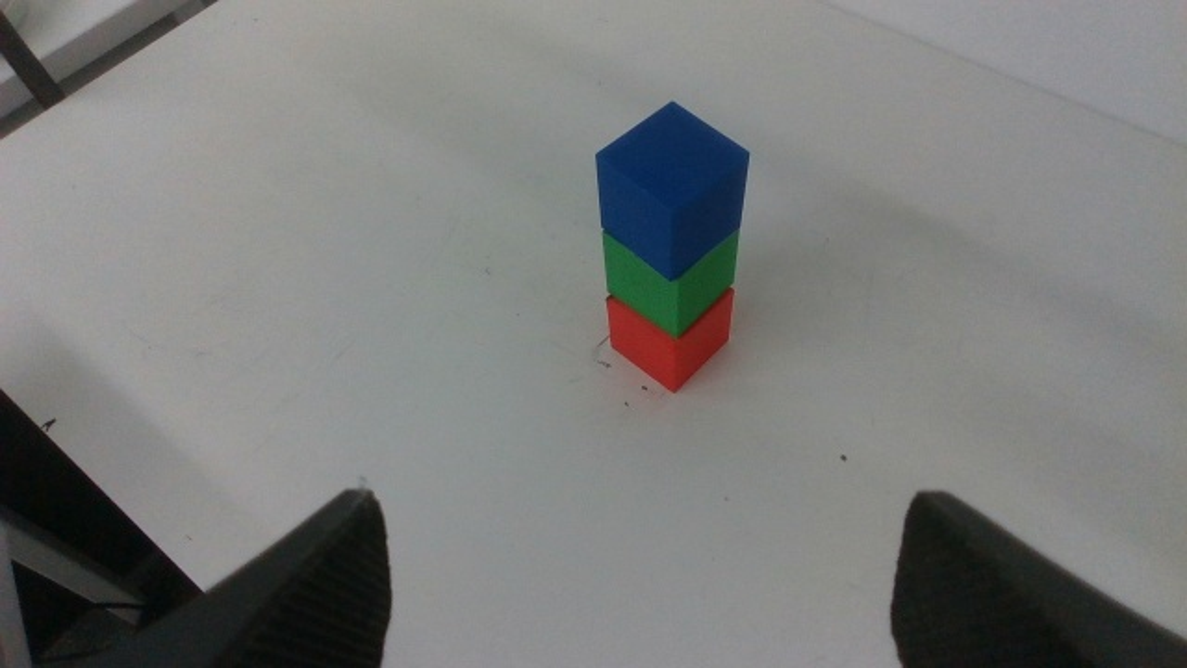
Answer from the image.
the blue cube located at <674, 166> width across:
7.1 cm.
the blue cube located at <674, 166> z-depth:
36.4 cm.
